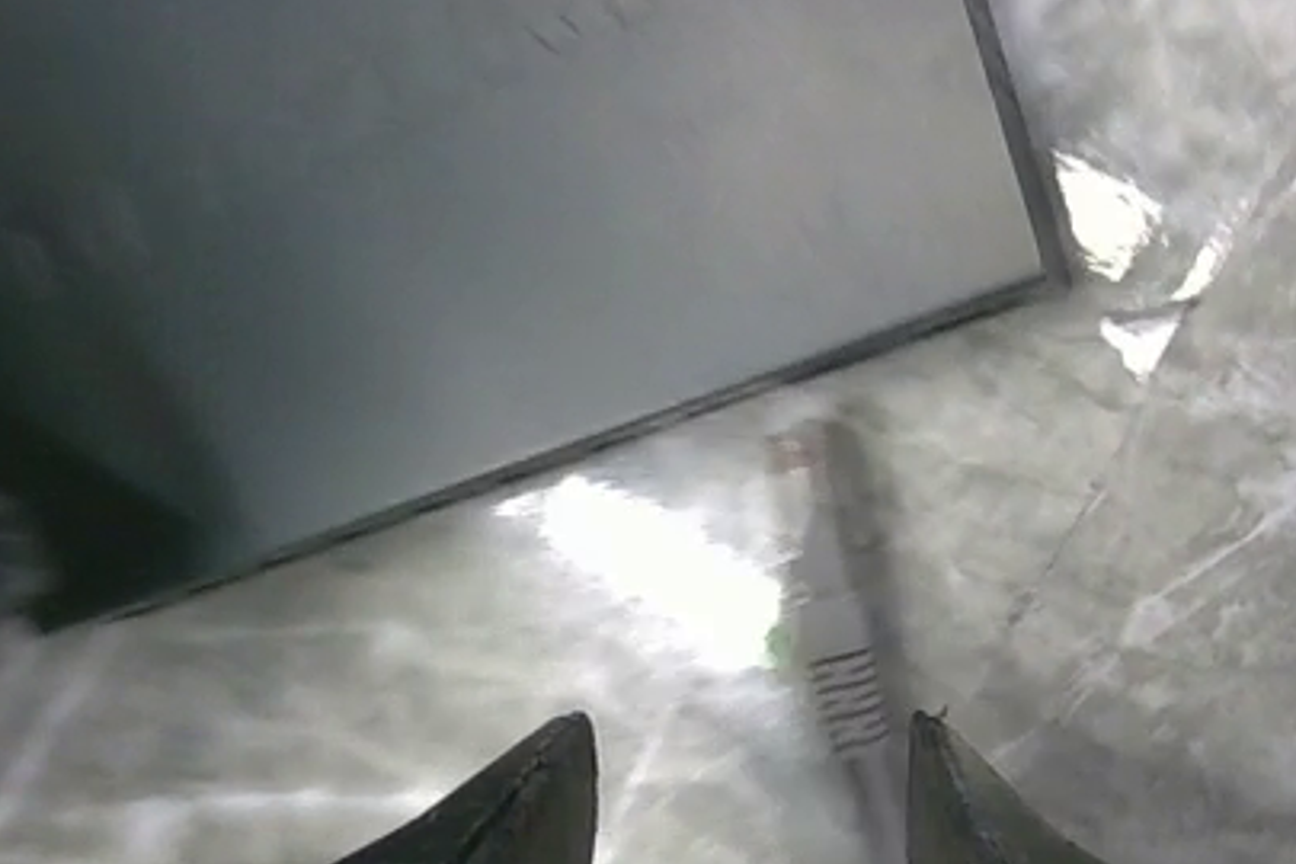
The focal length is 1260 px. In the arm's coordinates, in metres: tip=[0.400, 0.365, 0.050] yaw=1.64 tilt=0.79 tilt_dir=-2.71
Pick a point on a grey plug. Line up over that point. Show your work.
Grey plug: at (843, 641)
Spot straight below the gripper: (825, 696)
Gap right in the image ≈ 0.003 m
Gap up in the image ≈ 0.008 m
Image right, in the arm's axes = (cos(yaw), sin(yaw)) = (cos(1.64), sin(1.64)) = (-0.069, 0.998)
Image up, in the arm's axes = (-sin(yaw), cos(yaw)) = (-0.998, -0.069)
Move = gap right × image right + gap up × image up = 0.003 × (-0.069, 0.998) + 0.008 × (-0.998, -0.069) = (-0.008, 0.002) m
Target = tip + move = (0.400, 0.365) + (-0.008, 0.002) = (0.392, 0.367) m
Length of the move = √((-0.008)² + 0.002²) = 0.008 m
Lined up to begin with (within 0.02 m)? 0.008 < 0.02, so yes
